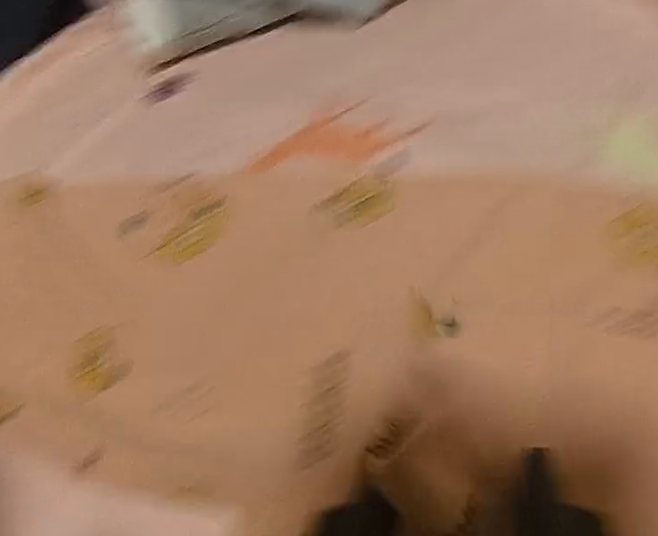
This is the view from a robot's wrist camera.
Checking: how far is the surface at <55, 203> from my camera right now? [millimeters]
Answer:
~249 mm.
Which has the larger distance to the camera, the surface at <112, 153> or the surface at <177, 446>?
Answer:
The surface at <112, 153>.
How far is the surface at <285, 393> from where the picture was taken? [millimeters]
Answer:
~162 mm.
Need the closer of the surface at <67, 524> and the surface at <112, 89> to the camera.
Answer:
The surface at <67, 524>.
